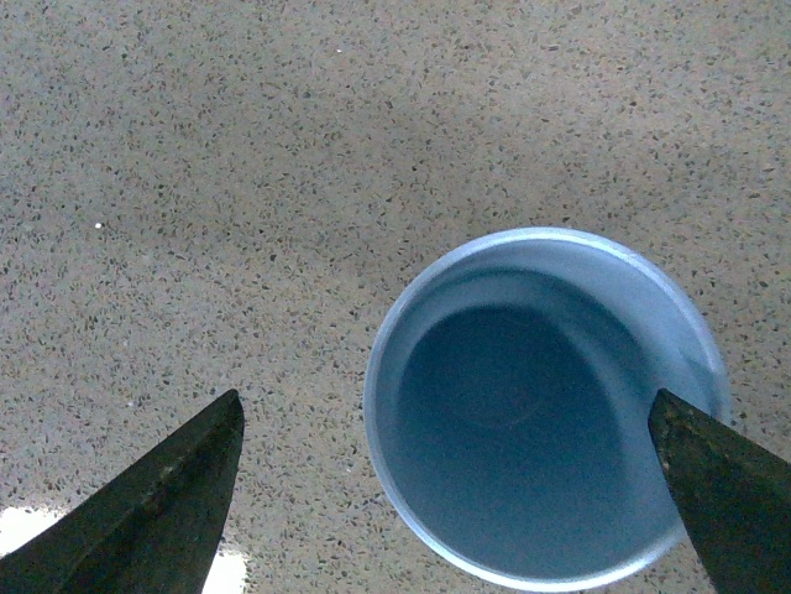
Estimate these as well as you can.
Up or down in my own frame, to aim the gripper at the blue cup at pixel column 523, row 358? Down.
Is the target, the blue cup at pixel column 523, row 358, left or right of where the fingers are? Right.
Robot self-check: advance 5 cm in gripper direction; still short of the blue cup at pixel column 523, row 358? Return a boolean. True
